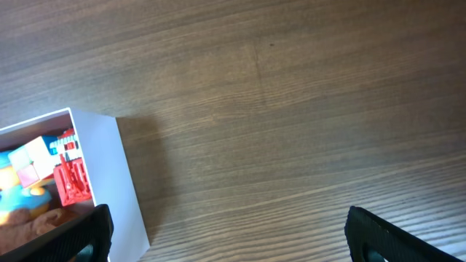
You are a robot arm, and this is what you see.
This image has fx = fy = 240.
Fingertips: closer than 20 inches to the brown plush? Yes
